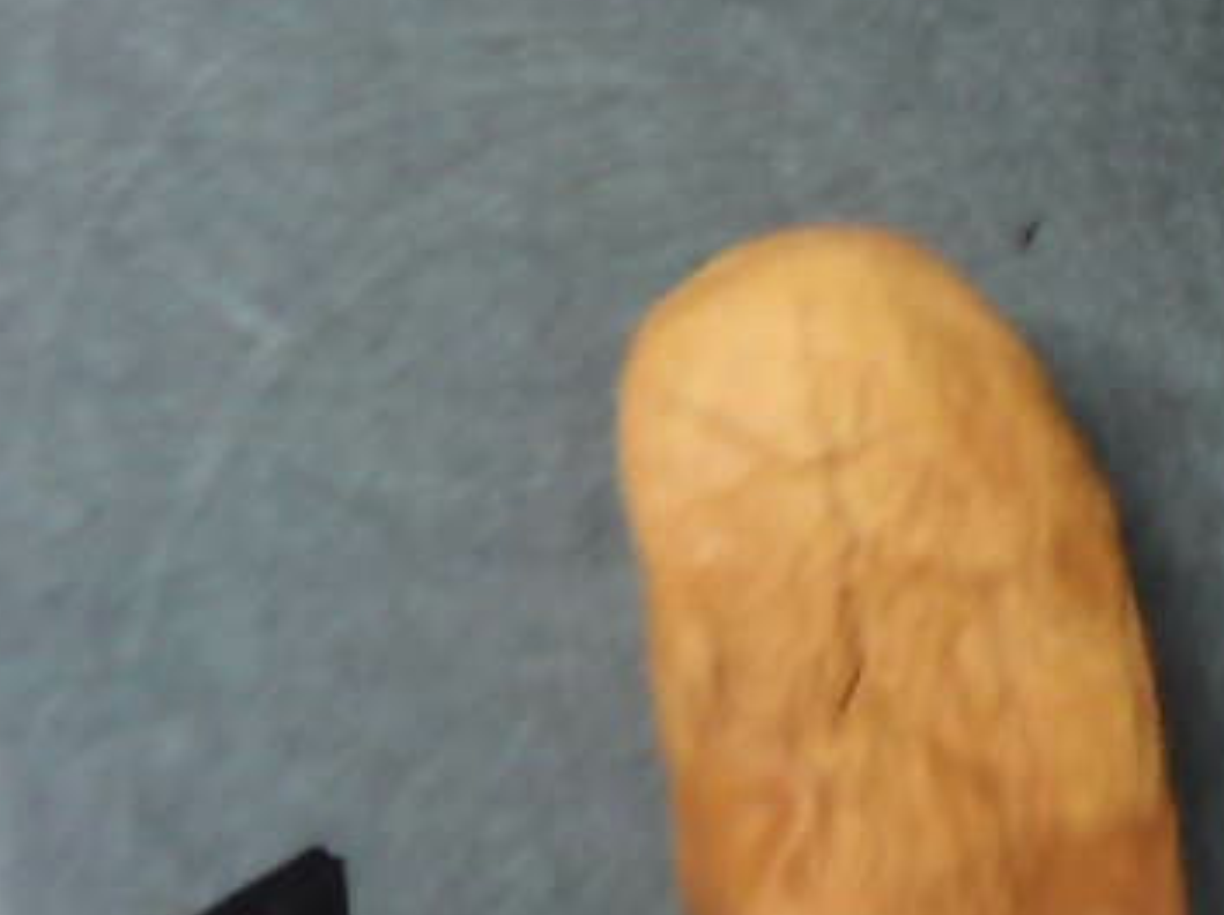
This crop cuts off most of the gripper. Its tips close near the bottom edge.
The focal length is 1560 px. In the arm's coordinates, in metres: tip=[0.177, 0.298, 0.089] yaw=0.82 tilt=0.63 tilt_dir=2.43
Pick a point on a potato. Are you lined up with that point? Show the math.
Potato: at (896, 670)
Where the gripper would land if lowered vertically: (819, 901)
Error right in the picture ≈ 0.008 m
Error up in the picture ≈ 0.021 m
Picture right, in the arm's axes = (cos(yaw), sin(yaw)) = (cos(0.82), sin(0.82)) = (0.682, 0.731)
Picture up, in the arm's axes = (-sin(yaw), cos(yaw)) = (-0.731, 0.682)
Move = error right × picture right + error up × picture up = 0.008 × (0.682, 0.731) + 0.021 × (-0.731, 0.682) = (-0.010, 0.020) m
Target = tip + move = (0.177, 0.298) + (-0.010, 0.020) = (0.167, 0.318) m
Length of the move = √((-0.010)² + 0.020²) = 0.022 m
Lined up (within 0.02 m)? 0.022 ≥ 0.02, so no
